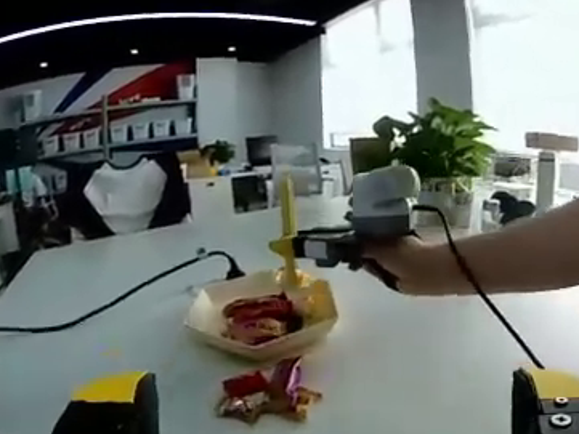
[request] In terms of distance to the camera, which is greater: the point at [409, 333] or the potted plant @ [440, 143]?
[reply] The potted plant @ [440, 143].
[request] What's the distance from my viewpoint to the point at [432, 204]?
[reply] 85.9 cm.
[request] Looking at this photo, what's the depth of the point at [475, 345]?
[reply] 33.2 cm.
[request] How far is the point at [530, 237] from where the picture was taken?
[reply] 23.7 cm.
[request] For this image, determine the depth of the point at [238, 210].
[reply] 303.9 cm.
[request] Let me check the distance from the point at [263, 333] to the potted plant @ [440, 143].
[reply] 73.3 cm.
